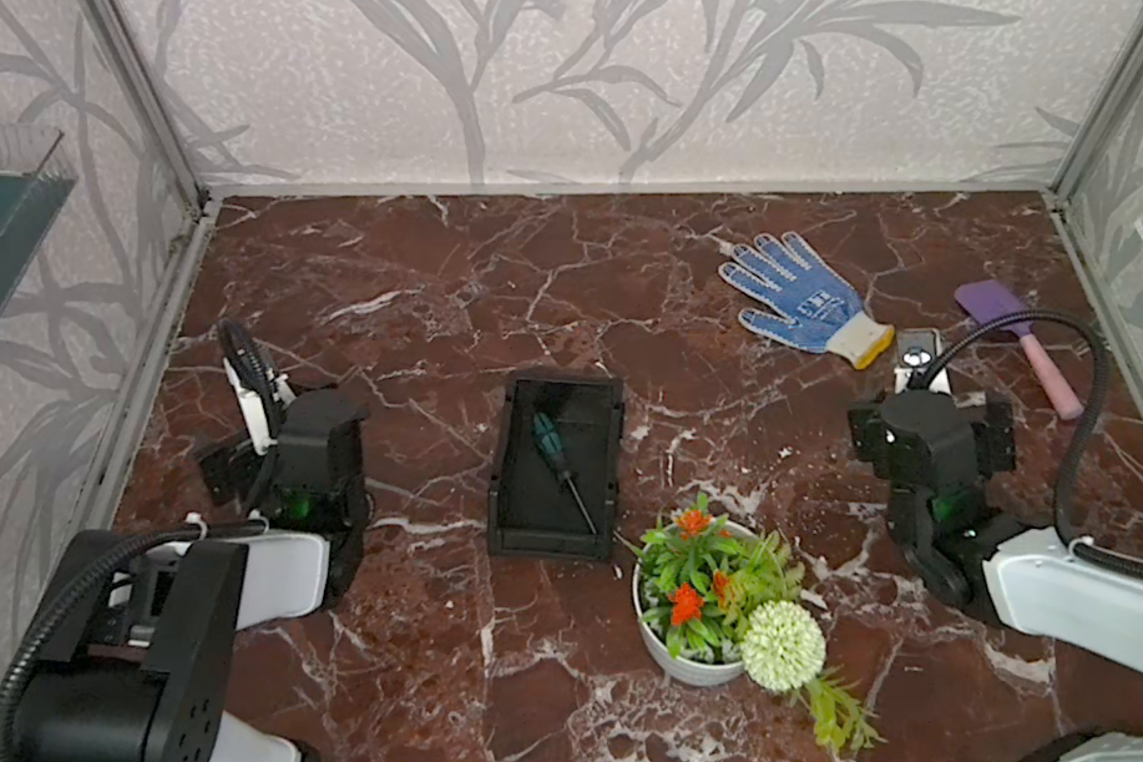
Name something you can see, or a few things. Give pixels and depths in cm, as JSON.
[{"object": "green handled screwdriver", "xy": [544, 430], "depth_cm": 97.8}, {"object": "black plastic bin", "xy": [555, 485], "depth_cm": 96.0}, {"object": "potted artificial flower plant", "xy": [722, 598], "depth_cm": 70.0}, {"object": "blue dotted work glove", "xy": [813, 312], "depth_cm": 110.7}]
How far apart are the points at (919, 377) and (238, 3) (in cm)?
83.6
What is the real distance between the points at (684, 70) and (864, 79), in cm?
22.7
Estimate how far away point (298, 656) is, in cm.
85.5
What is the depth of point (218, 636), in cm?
47.3
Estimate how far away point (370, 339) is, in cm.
108.6
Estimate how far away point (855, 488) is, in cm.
96.7
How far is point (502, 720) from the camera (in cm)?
82.0
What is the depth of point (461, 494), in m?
0.957
